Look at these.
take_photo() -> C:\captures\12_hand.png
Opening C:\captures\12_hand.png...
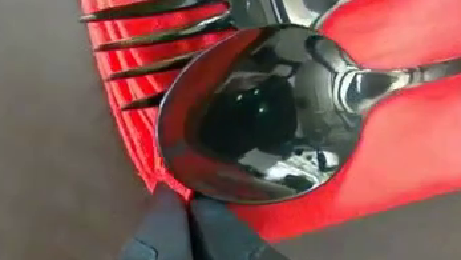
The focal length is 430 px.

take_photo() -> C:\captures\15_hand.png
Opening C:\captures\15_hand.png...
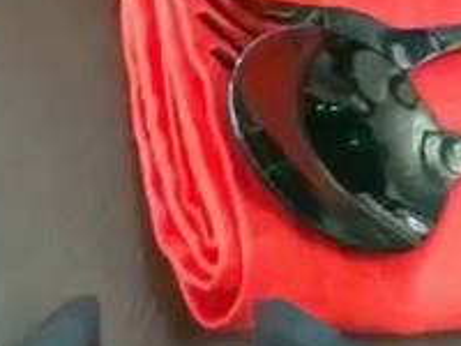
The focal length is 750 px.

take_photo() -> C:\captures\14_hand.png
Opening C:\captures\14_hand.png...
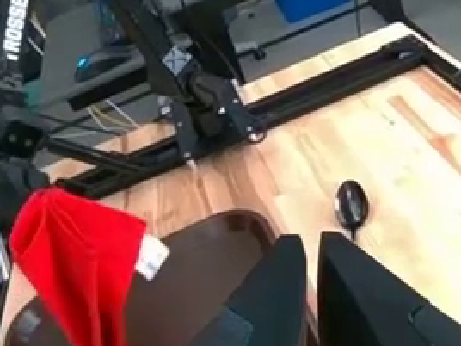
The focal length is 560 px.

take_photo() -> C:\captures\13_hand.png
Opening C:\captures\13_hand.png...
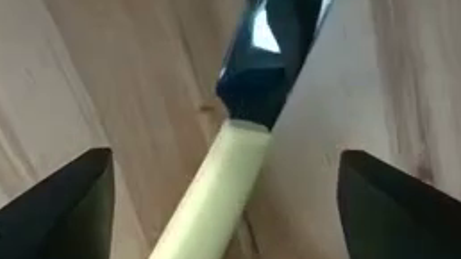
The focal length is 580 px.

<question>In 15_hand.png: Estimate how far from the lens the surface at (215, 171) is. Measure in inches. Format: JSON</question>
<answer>{"answer_in": 5.0}</answer>
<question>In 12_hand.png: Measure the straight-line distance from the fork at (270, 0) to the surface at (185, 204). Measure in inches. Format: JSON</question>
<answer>{"answer_in": 2.2}</answer>
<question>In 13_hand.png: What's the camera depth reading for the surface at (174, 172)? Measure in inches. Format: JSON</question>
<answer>{"answer_in": 6.0}</answer>
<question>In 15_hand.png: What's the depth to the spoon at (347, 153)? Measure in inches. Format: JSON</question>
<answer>{"answer_in": 5.4}</answer>
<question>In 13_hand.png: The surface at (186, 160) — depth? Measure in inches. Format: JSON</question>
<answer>{"answer_in": 5.9}</answer>
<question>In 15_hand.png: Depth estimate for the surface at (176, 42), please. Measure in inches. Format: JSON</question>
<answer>{"answer_in": 5.4}</answer>
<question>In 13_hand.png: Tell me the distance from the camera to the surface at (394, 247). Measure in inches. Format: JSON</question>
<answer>{"answer_in": 3.5}</answer>
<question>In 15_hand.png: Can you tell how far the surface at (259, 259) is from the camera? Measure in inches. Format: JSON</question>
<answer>{"answer_in": 4.9}</answer>
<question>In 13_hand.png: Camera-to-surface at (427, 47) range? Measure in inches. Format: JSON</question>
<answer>{"answer_in": 5.5}</answer>
